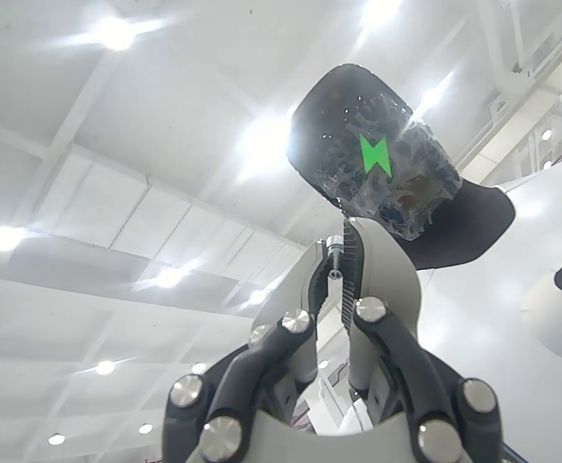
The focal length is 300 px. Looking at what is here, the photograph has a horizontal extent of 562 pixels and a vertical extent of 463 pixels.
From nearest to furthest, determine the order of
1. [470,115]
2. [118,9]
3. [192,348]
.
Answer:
[118,9]
[470,115]
[192,348]

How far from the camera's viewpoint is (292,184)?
4.38 metres

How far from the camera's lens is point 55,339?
4308 millimetres

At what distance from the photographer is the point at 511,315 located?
0.20 m

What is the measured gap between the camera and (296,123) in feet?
1.17

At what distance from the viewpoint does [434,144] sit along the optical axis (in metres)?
0.32

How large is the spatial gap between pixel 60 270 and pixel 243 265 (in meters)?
2.45

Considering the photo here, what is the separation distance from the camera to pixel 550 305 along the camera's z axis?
0.584 feet

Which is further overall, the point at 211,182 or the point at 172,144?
the point at 211,182

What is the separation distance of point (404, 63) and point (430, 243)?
13.428ft

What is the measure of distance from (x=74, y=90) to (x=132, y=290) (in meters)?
2.67

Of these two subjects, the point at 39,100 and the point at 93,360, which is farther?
the point at 93,360

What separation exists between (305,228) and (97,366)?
3938 mm

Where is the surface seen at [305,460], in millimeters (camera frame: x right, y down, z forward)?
(5, 44, 55)

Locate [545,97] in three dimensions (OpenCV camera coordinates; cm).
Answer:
(345.4, -178.1, 329.2)

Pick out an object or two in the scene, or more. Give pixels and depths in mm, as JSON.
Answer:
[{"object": "panel", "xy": [372, 167], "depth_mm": 324}]

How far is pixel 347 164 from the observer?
0.34 meters

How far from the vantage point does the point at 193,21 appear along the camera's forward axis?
2.98m
